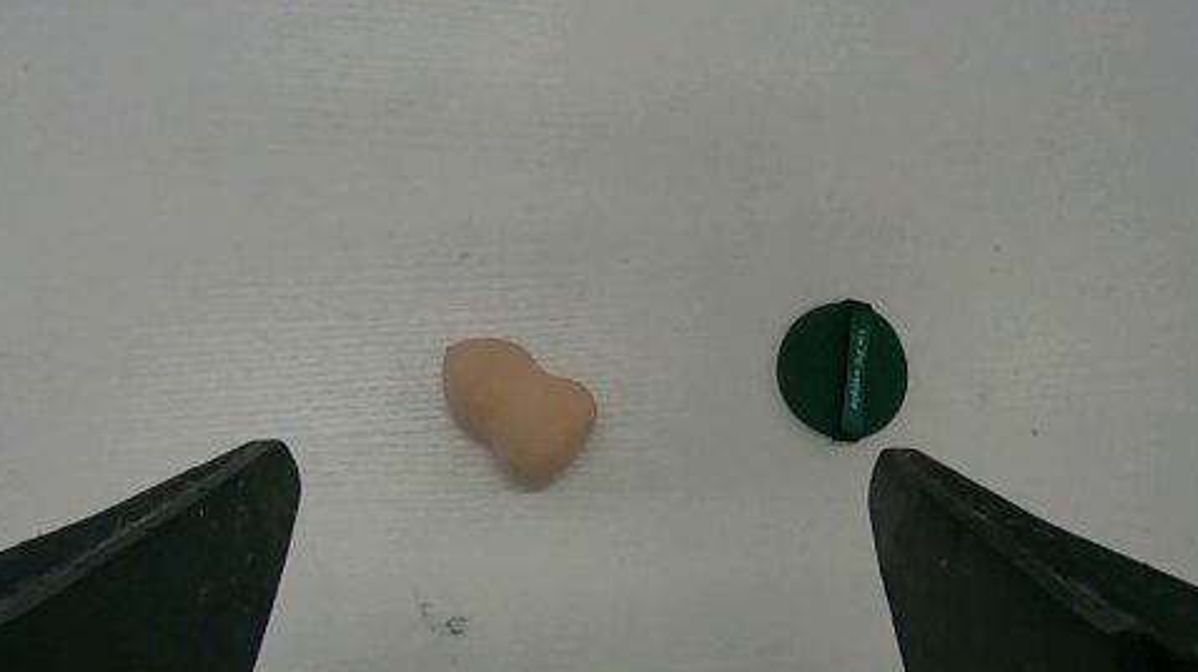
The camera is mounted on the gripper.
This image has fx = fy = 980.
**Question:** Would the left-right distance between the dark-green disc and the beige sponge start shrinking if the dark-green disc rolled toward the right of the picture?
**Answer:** no

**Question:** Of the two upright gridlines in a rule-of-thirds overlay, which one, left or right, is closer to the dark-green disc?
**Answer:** right

